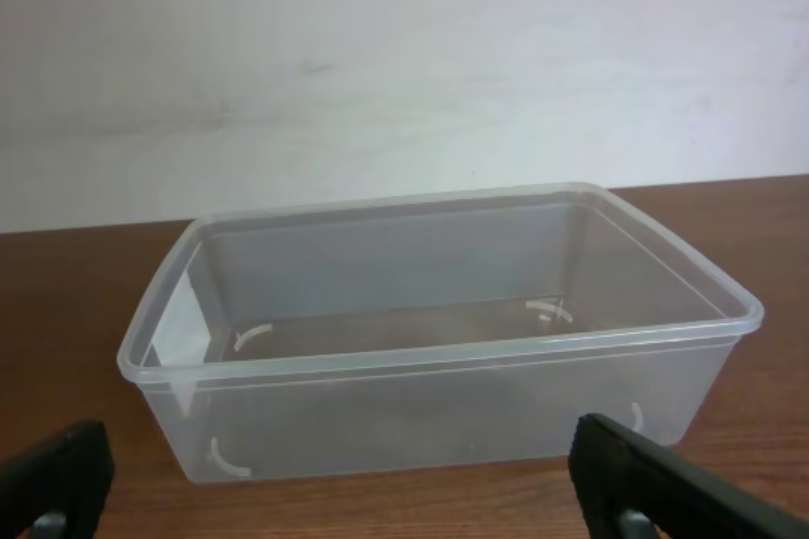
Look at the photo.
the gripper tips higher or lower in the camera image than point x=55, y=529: higher
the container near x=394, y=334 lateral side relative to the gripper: right
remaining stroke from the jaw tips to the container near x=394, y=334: 26 cm
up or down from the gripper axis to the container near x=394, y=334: down
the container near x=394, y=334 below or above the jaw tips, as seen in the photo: above
